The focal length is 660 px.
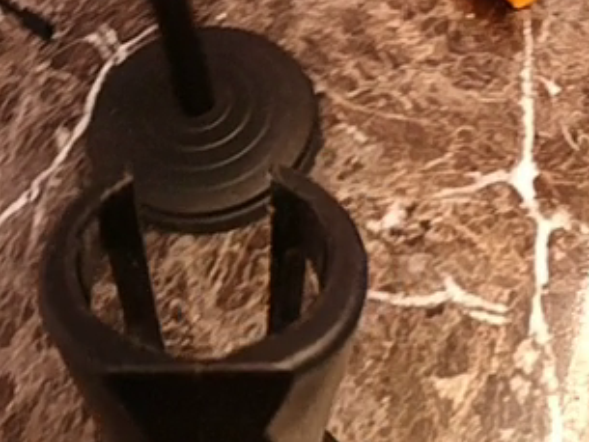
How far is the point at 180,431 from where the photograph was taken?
77 mm

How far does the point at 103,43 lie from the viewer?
345mm

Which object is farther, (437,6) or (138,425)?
(437,6)

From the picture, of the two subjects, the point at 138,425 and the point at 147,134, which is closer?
the point at 138,425

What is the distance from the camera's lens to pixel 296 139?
0.295 meters

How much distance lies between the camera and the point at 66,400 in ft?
0.862

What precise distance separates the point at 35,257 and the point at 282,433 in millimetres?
243

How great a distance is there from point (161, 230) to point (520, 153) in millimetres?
172

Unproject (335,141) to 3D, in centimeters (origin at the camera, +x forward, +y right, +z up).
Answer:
(31.2, 1.9, 3.7)

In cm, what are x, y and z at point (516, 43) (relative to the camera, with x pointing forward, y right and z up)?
(33.4, 12.1, 9.2)

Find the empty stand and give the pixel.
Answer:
(207,342)

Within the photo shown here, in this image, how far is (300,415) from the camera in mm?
79

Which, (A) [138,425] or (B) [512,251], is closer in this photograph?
(A) [138,425]

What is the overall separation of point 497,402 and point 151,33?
0.837ft

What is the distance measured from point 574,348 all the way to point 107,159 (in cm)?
22.7

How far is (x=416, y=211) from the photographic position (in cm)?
29.5

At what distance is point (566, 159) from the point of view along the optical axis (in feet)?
0.994

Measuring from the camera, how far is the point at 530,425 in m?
0.252
